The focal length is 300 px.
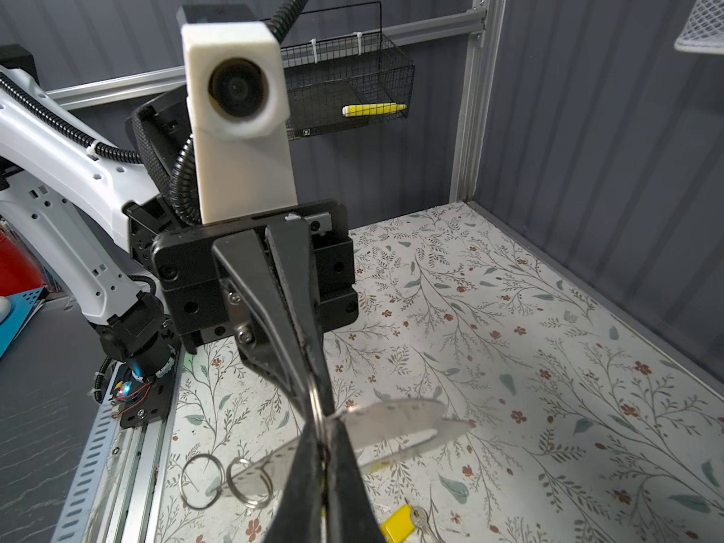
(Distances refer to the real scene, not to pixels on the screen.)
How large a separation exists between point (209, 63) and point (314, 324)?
0.094m

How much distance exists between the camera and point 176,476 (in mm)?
380

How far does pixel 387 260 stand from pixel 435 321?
0.602 feet

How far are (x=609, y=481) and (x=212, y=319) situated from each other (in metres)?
0.455

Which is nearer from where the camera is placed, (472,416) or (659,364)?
(472,416)

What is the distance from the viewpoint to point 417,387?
46.3cm

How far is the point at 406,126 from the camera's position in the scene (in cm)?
74.5

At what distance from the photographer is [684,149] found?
1.464 feet

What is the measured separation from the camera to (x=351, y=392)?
46.1 cm

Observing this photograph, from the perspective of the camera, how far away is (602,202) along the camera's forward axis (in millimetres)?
562

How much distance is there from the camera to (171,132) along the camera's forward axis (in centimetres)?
17.5

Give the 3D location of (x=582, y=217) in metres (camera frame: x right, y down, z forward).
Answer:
(0.394, -0.092, 0.603)

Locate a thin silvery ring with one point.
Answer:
(315, 409)

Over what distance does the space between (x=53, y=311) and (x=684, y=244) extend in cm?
115.7

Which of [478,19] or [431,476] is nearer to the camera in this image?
[431,476]

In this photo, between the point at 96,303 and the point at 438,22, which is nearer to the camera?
the point at 96,303

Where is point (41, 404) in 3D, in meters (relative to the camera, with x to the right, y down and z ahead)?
(-0.539, 0.211, 0.456)

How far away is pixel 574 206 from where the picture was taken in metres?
0.613
